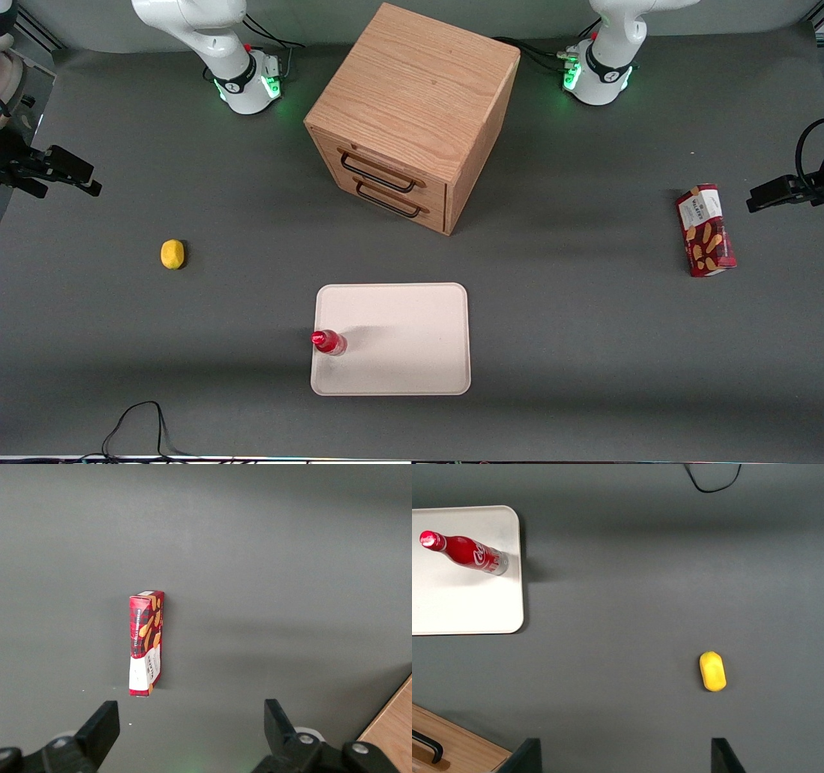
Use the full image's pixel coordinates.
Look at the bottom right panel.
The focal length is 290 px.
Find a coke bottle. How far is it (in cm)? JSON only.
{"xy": [466, 551], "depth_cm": 49.3}
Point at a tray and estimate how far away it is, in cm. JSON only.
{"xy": [443, 603], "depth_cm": 62.9}
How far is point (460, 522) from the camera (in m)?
0.614
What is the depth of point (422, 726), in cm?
59.3
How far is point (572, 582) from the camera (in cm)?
61.1
